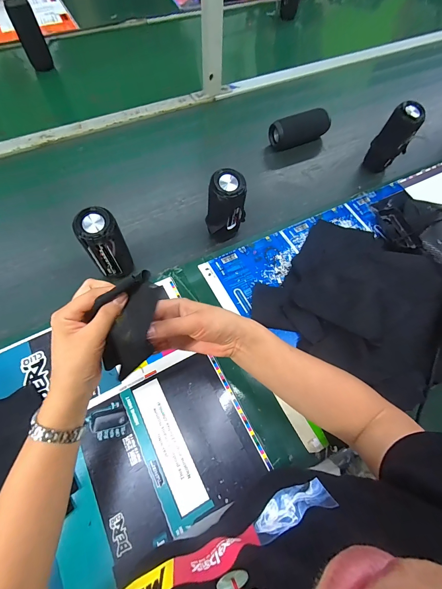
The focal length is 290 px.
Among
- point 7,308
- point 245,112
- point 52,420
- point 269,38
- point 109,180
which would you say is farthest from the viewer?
point 269,38

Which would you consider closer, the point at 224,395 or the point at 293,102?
the point at 224,395

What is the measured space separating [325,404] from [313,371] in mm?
43

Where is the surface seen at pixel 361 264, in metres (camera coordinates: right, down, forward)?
(0.256, -0.056, 0.523)

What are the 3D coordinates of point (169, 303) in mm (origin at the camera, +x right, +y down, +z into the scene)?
(-63, 11, 345)

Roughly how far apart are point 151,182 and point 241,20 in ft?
3.02

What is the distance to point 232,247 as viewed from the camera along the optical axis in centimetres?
58.5

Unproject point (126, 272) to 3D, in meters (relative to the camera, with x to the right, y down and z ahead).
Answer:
(-0.177, -0.042, 0.535)

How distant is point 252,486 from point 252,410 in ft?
0.32

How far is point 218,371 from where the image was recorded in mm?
464

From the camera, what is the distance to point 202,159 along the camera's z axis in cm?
71.1

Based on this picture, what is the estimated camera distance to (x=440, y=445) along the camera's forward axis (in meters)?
0.25

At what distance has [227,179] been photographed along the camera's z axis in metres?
0.48

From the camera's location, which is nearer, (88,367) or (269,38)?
(88,367)

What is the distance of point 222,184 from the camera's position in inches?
19.04

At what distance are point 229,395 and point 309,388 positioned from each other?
0.14 metres

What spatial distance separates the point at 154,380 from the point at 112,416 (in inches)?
3.08

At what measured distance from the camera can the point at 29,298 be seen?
558 millimetres

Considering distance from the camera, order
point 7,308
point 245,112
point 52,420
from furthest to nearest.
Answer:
point 245,112
point 7,308
point 52,420

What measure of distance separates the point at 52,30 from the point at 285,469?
1384mm

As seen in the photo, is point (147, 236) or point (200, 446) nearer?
point (200, 446)

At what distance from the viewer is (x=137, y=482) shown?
1.280 ft

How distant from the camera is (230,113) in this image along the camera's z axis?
2.553 ft
